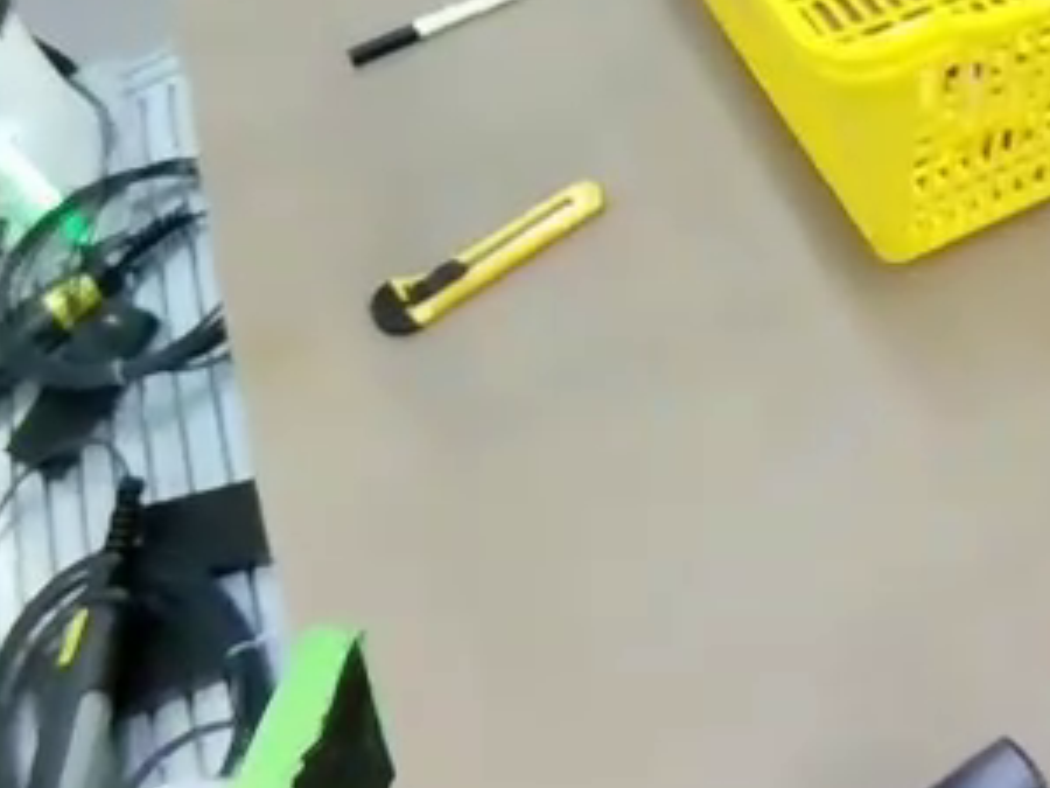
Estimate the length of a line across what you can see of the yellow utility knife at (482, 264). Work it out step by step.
Real size ≈ 14.4 cm
Edges: (374, 321), (604, 201)
Size in the image = sqrt((604 - 374)^2 + (321 - 201)^2) = 259 px
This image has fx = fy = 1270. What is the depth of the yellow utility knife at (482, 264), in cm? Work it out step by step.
Depth = focal length * real size / size in the image = 1270 * 14.4 / 259 = 70.6 cm
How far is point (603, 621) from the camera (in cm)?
56.2
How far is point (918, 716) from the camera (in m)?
0.51
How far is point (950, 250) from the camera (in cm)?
65.5
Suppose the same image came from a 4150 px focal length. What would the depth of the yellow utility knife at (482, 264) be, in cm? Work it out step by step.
Depth = focal length * real size / size in the image = 4150 * 14.4 / 259 = 230.7 cm
